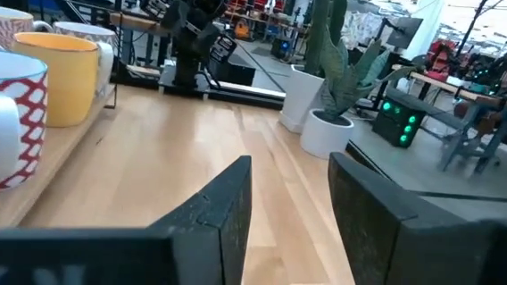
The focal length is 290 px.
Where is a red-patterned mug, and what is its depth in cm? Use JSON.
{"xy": [11, 74], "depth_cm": 22.8}
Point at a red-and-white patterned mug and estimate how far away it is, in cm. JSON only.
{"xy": [1, 21], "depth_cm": 38.7}
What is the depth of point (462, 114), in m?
3.074
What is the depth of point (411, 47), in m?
3.884
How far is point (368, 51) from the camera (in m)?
0.524
